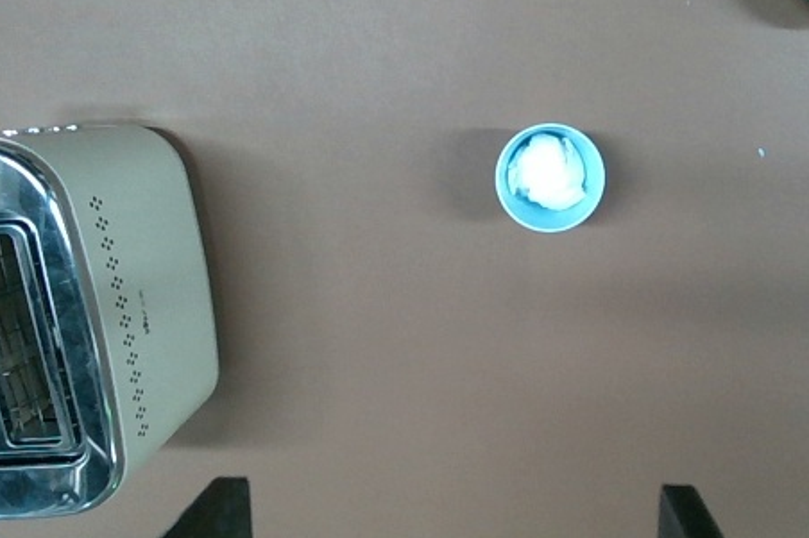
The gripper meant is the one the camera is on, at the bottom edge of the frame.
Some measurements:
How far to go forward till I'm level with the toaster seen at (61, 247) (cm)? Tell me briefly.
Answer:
Roughly 25.4 centimeters.
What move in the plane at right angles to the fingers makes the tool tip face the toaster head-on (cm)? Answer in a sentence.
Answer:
It needs 25.3 centimeters left and 4.7 centimeters up.
